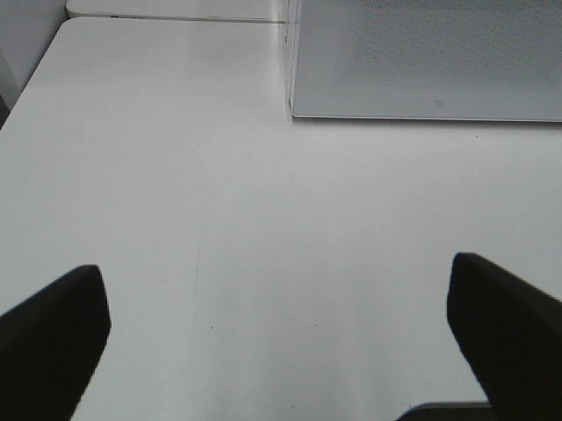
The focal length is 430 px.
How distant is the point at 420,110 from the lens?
53.1 cm

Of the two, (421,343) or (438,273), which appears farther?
(438,273)

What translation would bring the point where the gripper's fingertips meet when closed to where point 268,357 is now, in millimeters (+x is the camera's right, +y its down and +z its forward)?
(-9, 104, 235)

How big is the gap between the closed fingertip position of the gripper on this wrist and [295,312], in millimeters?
272

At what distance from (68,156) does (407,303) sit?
0.39m

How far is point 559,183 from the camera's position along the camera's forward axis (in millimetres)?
491

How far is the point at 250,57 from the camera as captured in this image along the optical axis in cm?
62.6

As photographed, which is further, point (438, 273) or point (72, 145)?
point (72, 145)

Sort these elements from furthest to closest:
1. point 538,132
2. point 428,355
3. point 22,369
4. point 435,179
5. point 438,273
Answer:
1. point 538,132
2. point 435,179
3. point 438,273
4. point 428,355
5. point 22,369

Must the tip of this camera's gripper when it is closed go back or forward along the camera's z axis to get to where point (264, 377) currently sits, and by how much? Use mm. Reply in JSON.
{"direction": "forward", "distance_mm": 225}

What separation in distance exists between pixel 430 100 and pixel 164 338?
1.287 feet

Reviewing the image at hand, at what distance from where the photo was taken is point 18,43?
0.55 meters

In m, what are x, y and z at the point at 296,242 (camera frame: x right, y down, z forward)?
(0.017, 0.051, 0.428)

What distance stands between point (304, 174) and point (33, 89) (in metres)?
0.37

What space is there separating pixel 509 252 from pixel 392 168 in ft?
0.48

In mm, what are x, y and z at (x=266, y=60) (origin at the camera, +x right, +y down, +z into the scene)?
(-18, -189, 624)

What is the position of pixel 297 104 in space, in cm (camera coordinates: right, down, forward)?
(2.1, -10.3, 51.7)

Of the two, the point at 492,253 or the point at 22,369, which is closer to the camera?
the point at 22,369

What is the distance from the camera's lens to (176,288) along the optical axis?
0.39 meters

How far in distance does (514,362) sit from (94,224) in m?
0.41

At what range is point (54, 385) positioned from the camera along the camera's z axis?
0.10 metres

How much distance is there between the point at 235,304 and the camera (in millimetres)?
384

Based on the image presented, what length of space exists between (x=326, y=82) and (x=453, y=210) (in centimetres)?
19.7

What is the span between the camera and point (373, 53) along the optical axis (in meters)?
0.47

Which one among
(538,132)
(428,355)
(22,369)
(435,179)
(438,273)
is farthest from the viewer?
(538,132)

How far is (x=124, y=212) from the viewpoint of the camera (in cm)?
44.3

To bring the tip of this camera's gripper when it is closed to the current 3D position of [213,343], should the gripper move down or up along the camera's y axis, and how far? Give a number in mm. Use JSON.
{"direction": "down", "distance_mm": 95}
